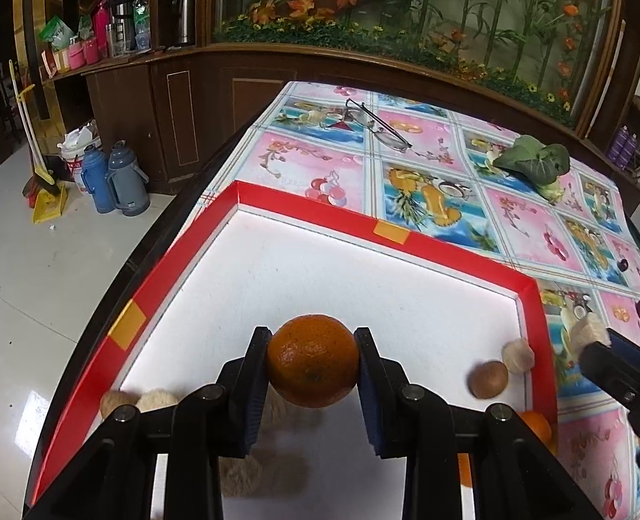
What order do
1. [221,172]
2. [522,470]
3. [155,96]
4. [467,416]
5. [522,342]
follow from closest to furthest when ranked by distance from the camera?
1. [522,470]
2. [467,416]
3. [522,342]
4. [221,172]
5. [155,96]

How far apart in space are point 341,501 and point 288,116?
15.91 inches

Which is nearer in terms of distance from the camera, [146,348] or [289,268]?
[146,348]

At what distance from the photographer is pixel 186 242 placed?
17.1 cm

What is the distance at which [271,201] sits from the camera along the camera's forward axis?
217 millimetres

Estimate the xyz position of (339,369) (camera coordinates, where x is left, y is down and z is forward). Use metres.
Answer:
(-0.007, 0.037, 0.097)

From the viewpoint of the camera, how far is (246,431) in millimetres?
69

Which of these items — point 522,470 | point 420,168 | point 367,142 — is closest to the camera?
point 522,470

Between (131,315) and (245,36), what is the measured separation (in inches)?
48.21

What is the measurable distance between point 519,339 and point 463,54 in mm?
1215

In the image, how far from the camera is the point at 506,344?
0.18 meters

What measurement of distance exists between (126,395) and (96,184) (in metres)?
1.42

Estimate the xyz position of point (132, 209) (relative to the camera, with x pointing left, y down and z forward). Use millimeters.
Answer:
(882, -236, 1205)

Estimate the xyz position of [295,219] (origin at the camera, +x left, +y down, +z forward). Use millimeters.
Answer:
(18, -30, 221)

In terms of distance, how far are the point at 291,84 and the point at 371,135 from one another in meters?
0.19

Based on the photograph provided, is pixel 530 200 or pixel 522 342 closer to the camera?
pixel 522 342

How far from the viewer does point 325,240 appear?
21.9cm

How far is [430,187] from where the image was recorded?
0.31m

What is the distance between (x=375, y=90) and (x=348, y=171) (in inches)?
36.11

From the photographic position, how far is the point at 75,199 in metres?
1.26

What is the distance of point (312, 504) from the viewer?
105 mm

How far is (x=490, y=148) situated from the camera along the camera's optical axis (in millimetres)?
399

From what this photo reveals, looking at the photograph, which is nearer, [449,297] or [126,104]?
[449,297]
